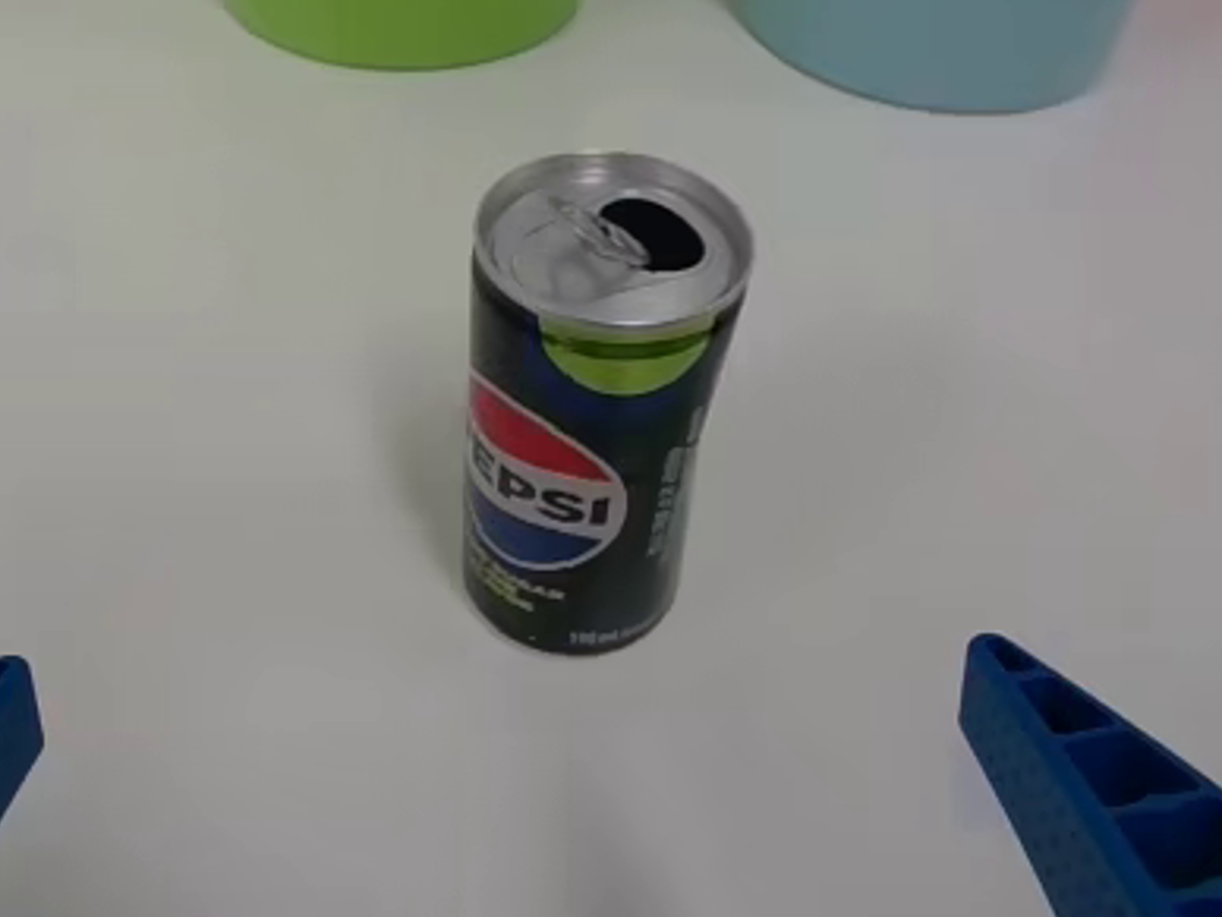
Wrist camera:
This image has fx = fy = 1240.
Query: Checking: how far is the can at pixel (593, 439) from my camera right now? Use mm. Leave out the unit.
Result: 230
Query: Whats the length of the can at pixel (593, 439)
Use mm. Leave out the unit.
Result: 109
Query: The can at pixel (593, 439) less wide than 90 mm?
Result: yes
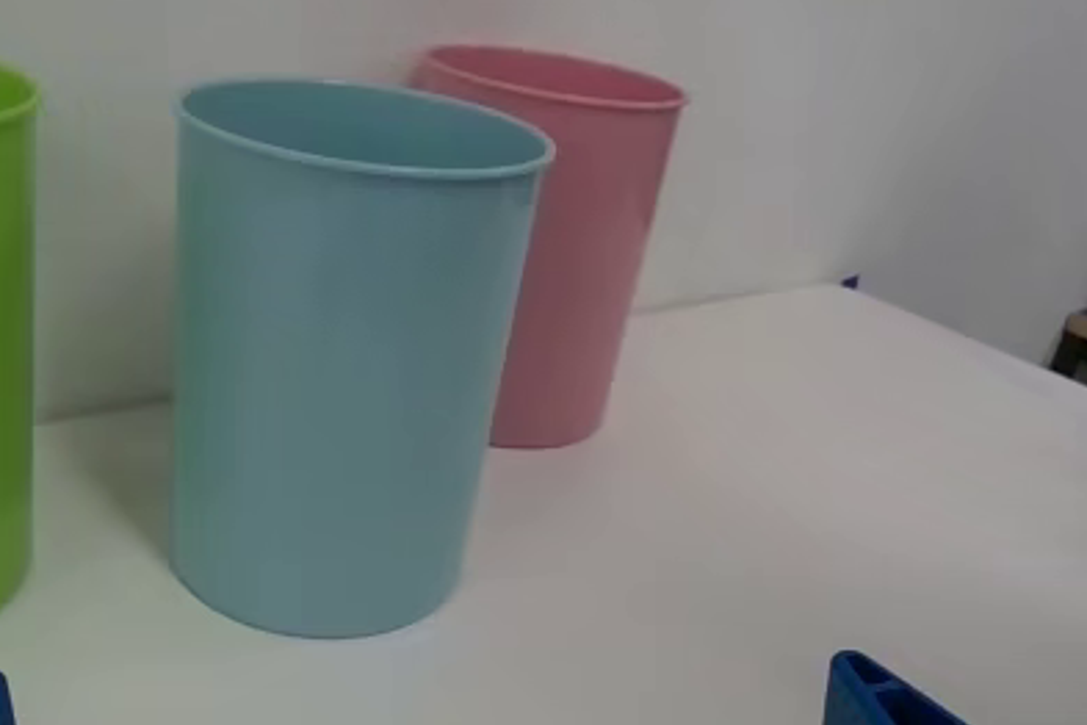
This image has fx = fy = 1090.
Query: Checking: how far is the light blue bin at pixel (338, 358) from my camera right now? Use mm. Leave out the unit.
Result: 439
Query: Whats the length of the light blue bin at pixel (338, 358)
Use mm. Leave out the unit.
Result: 269
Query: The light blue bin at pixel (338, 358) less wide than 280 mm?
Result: yes
